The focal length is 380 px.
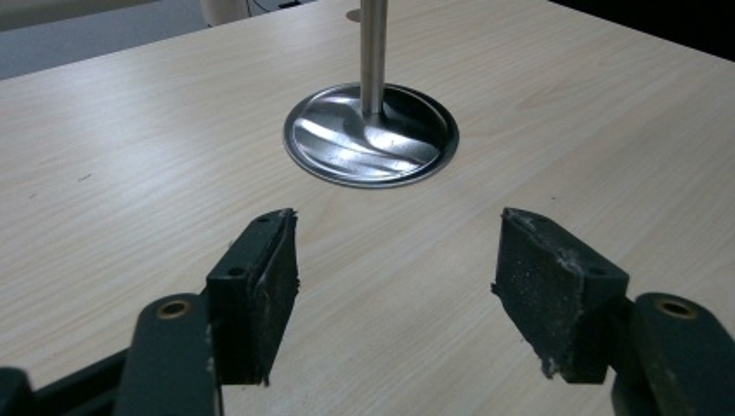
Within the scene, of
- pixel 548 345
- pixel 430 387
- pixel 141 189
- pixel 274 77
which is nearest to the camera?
pixel 548 345

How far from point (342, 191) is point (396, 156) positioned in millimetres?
51

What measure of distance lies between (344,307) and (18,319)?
17.8 centimetres

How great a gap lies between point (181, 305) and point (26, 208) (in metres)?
0.273

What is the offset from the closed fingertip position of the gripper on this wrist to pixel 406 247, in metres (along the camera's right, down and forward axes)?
(0.015, 0.017, 0.129)

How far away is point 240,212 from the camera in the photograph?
0.260m

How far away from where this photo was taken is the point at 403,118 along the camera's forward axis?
316 mm

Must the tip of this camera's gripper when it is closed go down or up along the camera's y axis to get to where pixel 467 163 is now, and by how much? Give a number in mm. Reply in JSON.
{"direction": "up", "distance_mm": 43}

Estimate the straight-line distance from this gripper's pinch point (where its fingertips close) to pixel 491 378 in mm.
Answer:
122

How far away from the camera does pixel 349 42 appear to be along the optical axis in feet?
1.438

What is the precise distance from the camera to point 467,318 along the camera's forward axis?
0.693 feet

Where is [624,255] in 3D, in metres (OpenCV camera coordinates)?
(0.167, 0.031, 0.243)

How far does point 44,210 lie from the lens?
0.839ft

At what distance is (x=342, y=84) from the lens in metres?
0.376

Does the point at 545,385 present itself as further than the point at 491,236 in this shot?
No

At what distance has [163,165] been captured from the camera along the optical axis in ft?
0.947

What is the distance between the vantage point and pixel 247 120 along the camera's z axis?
33.0 cm

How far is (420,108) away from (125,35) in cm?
183.7

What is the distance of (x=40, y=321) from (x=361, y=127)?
24.0cm

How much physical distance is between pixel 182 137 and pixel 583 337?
1.051 ft

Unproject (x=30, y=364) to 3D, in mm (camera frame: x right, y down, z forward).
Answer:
(-170, 79, 189)

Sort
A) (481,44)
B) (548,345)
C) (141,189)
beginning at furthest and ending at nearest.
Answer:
1. (481,44)
2. (141,189)
3. (548,345)

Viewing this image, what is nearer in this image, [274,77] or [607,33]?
[274,77]

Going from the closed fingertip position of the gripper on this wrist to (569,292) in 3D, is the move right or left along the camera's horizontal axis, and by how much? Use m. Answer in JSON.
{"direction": "right", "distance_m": 0.029}

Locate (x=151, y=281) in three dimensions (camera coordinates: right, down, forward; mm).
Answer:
(-128, 44, 222)

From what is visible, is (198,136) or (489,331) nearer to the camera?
(489,331)

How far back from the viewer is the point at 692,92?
0.386 metres
